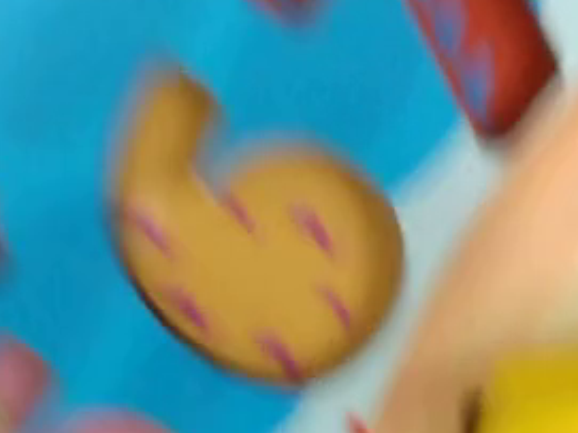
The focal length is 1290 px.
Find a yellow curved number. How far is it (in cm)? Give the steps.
Location: (271, 269)
Edge pixels: (116, 171), (383, 318)
Size in pixels = √((383 - 116)² + (318 - 171)²) = 305 px
Actual size ≈ 3.7 cm
Depth = focal length · actual size / size in pixels = 1290 · 3.7 / 305 = 15.6 cm
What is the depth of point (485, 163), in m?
0.150
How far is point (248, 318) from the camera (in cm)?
16.0
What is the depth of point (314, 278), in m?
0.157
